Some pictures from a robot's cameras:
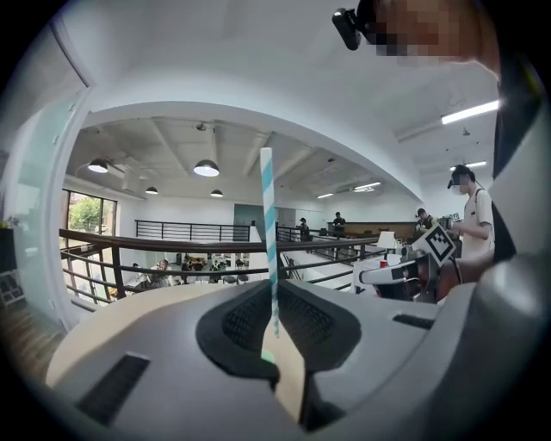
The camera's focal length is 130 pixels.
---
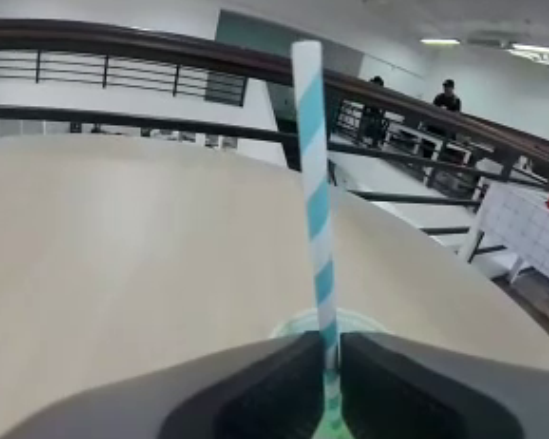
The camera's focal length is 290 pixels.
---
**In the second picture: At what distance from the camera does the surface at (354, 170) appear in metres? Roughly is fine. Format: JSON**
{"estimate_m": 4.8}

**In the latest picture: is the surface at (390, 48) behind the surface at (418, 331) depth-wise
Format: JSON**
{"estimate": true}

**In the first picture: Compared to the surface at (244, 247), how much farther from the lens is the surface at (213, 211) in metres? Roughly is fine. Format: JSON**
{"estimate_m": 5.3}

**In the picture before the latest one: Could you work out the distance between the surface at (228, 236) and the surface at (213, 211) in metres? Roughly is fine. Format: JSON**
{"estimate_m": 1.5}

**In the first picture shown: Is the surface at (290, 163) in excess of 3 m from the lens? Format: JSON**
{"estimate": true}

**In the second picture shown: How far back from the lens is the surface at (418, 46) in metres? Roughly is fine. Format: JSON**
{"estimate_m": 5.9}

